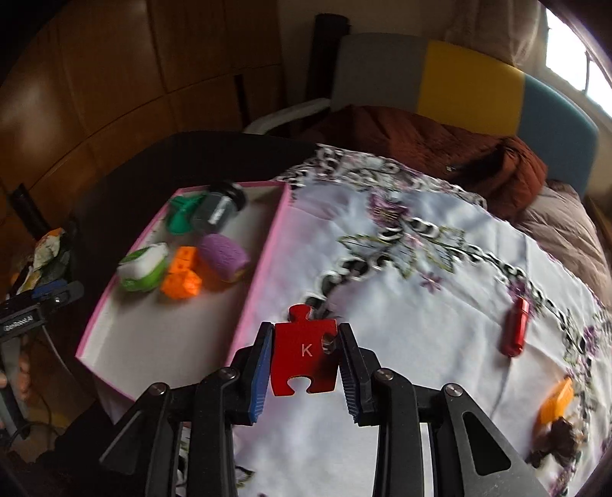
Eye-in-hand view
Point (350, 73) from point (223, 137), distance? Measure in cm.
61.7 centimeters
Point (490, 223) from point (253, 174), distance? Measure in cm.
41.4 centimeters
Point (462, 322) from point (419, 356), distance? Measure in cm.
6.6 centimeters
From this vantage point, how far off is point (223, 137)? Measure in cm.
55.0 centimeters
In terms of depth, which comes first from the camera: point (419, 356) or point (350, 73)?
Point (419, 356)
